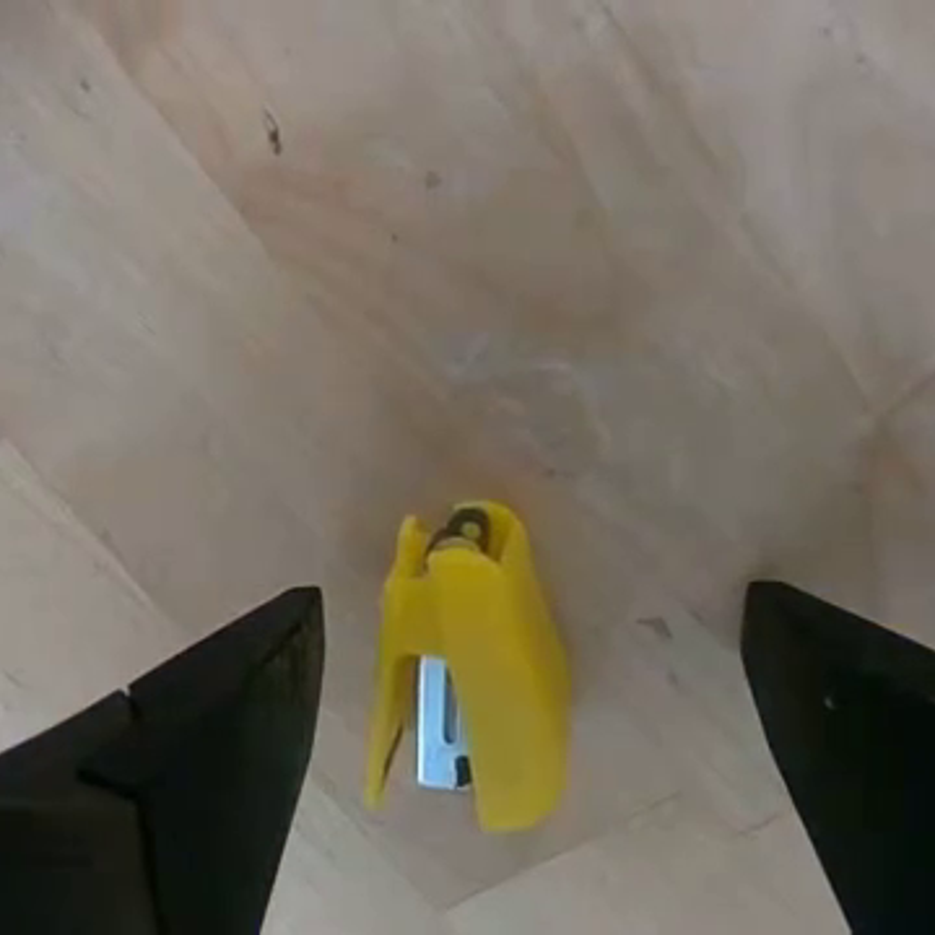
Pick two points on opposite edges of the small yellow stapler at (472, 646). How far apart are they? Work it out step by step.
Actual span ≈ 3.8 cm
Opposite edges: (466, 789), (480, 498)
Span in pixels = √((480 - 466)² + (789 - 498)²) = 291 px
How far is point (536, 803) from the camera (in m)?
0.103
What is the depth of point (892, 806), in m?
0.075
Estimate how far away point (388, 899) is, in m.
0.129
